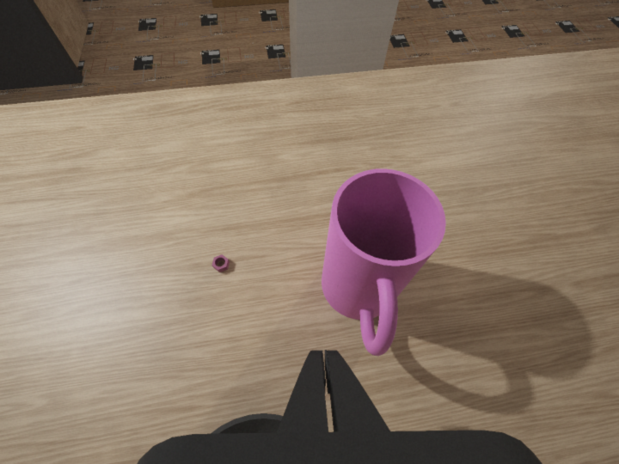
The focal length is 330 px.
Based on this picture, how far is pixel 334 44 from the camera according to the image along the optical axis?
129.3 cm

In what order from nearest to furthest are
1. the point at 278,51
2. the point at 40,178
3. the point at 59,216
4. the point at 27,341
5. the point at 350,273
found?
the point at 350,273, the point at 27,341, the point at 59,216, the point at 40,178, the point at 278,51

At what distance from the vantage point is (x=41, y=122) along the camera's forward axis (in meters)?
0.376

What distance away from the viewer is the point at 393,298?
18.4 centimetres

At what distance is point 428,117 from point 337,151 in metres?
0.122

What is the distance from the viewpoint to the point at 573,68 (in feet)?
1.448

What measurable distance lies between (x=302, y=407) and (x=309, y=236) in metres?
0.192

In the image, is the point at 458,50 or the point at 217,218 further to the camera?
the point at 458,50

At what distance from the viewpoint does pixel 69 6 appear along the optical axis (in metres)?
1.628

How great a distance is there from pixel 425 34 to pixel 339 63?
783mm

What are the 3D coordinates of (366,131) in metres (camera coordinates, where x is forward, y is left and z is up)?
(0.379, -0.065, 0.113)

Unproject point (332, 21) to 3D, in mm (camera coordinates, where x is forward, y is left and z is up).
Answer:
(1217, -83, 764)

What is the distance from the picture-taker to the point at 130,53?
169.2cm

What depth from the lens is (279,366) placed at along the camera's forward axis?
25.9 cm

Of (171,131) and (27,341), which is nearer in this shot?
(27,341)

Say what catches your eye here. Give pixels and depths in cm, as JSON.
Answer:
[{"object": "mug", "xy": [382, 231], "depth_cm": 26.6}, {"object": "nut", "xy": [217, 259], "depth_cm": 29.6}]

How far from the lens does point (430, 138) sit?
14.81 inches

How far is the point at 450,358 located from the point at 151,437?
0.747 feet
